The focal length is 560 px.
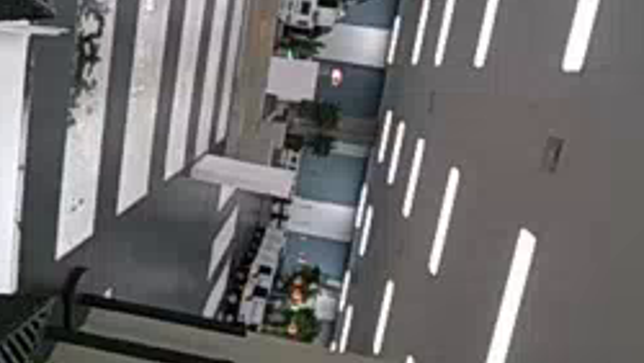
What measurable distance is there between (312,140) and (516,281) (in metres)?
10.027

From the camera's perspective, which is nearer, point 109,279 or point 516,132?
point 109,279

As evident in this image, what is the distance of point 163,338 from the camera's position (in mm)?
2958

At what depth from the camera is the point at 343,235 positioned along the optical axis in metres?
14.304

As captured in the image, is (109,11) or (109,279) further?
(109,279)

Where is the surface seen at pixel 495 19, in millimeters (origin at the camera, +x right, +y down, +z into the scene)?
(1791, -1704, 6024)

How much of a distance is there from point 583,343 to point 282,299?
8128 mm

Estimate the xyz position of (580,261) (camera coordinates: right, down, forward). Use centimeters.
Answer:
(147.7, 45.7, 345.6)

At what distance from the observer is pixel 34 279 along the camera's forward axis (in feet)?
7.345

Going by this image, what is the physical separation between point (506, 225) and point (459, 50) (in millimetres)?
3278

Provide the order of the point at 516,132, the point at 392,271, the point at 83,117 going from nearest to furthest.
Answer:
the point at 83,117
the point at 516,132
the point at 392,271

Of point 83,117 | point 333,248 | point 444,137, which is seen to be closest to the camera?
point 83,117

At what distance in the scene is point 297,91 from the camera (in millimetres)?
8901

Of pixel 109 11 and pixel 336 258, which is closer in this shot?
pixel 109 11

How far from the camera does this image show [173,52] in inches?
145.34

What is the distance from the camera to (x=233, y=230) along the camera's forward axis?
8.781m

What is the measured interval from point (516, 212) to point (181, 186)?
2.697 meters

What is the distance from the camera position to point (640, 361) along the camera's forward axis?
2775mm

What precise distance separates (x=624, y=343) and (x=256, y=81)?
5488 millimetres

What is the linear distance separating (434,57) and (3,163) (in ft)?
28.978

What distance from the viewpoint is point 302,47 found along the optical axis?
980.7 centimetres

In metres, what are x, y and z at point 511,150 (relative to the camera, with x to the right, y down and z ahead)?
(1.564, -0.267, 4.910)

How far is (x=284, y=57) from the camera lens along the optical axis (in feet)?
28.202
